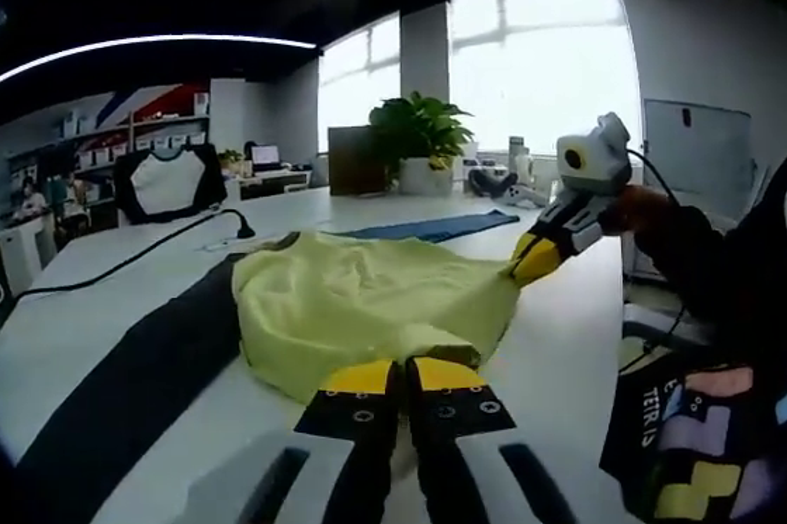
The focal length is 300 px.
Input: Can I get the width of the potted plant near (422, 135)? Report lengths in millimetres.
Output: Somewhere near 320 mm.
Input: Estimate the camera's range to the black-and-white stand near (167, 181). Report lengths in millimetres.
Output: The black-and-white stand near (167, 181) sits about 837 mm away.
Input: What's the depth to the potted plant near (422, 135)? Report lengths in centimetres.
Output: Around 94.9 cm.
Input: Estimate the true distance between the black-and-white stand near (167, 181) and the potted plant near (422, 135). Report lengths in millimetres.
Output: Straight line: 970 mm.
